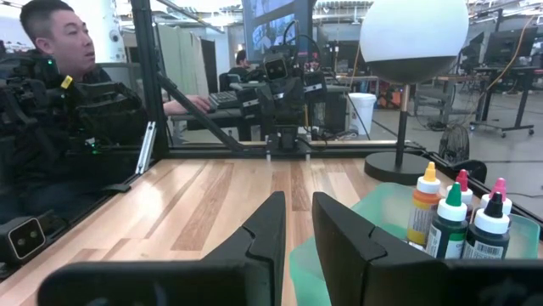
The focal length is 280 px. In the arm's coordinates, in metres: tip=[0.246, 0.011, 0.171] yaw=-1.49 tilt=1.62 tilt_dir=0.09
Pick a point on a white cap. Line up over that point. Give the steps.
White cap: pixel (451, 212)
Spot straight below the gripper: below the image
Error right in the image ≈ 0.189 m
Error up in the image ≈ 0.169 m
Image right, in the arm's axes = (cos(yaw), sin(yaw)) = (cos(-1.49), sin(-1.49)) = (0.081, -0.997)
Image up, in the arm's axes = (-sin(yaw), cos(yaw)) = (0.997, 0.081)
Move = error right * image right + error up * image up = 0.189 * (0.081, -0.997) + 0.169 * (0.997, 0.081) = (0.184, -0.175) m
Target = tip + move = (0.246, 0.011) + (0.184, -0.175) = (0.430, -0.164) m
Distance to move = sqrt(0.184^2 + (-0.175)^2) = 0.254 m
Lined up before the move (within 0.02 m)? 0.254 >= 0.02, so no
